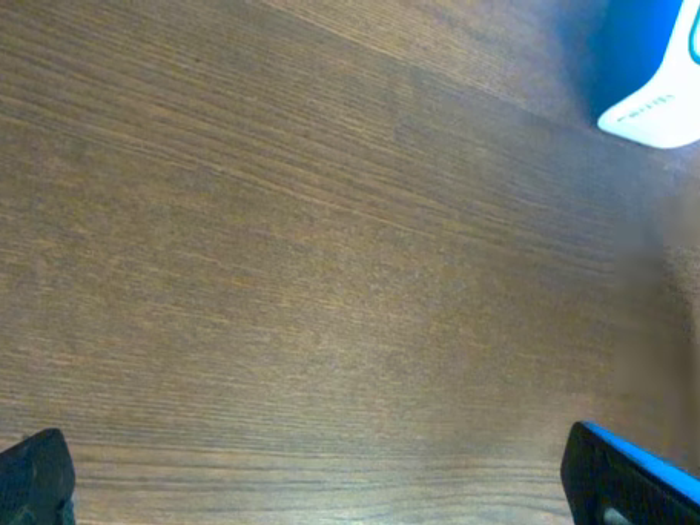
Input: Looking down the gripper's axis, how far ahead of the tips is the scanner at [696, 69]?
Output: 264 mm more.
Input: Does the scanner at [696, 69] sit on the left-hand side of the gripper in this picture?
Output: Nope
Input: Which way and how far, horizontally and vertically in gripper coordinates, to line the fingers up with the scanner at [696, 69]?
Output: Move the gripper 235 mm to the right and 53 mm up.
